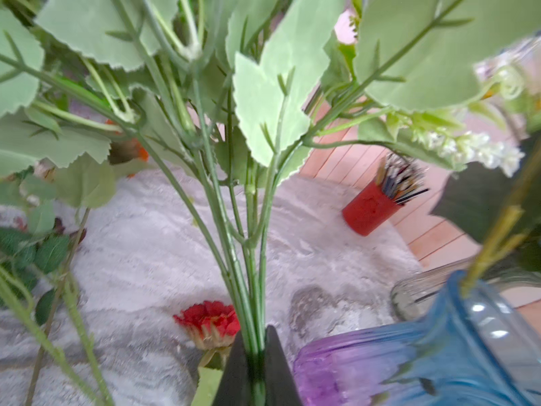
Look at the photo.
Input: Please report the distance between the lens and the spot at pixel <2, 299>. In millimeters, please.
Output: 194 millimeters
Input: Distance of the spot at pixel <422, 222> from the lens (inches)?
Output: 29.7 inches
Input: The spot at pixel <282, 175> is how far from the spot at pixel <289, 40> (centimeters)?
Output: 4.3 centimeters
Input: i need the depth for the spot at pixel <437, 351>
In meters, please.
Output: 0.173 meters
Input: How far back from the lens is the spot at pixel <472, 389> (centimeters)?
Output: 15.3 centimeters
